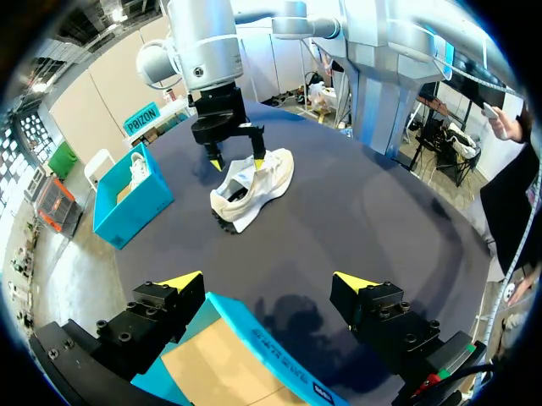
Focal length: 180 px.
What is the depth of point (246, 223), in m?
0.447
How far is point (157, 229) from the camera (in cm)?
50.2
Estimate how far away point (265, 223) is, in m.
0.455
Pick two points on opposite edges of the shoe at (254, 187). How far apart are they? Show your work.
True size ≈ 13.4 cm
Edges: (231, 162), (267, 201)
Apparent size = √((267 − 231)² + (201 − 162)²) = 53 px
